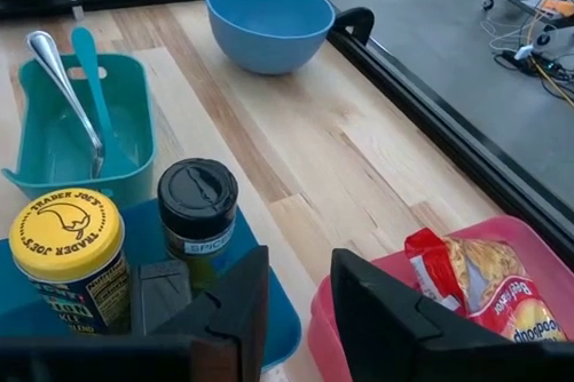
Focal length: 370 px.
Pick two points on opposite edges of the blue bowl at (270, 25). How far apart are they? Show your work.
True size ≈ 12.4 cm
Edges: (213, 33), (325, 33)
Size in the image = 325 − 213 = 112 px
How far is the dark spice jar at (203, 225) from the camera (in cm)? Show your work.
True size ≈ 3.9 cm
Edges: (163, 225), (233, 225)
Size in the image = 233 − 163 = 70 px
Distance = focal length × true size ÷ size in the image = 370 × 3.9 ÷ 70 = 20.6 cm
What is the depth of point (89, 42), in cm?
33.4
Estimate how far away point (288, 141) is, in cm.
39.7
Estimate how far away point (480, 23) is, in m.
2.736
